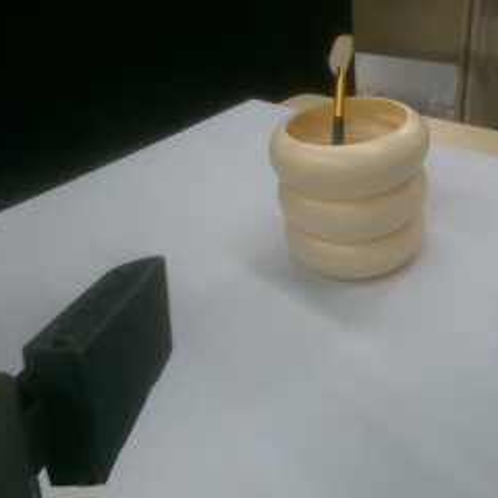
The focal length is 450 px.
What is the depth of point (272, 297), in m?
0.311
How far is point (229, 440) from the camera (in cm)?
23.0
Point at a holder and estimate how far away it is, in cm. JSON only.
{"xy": [351, 187], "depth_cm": 26.2}
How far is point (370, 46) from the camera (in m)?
2.089
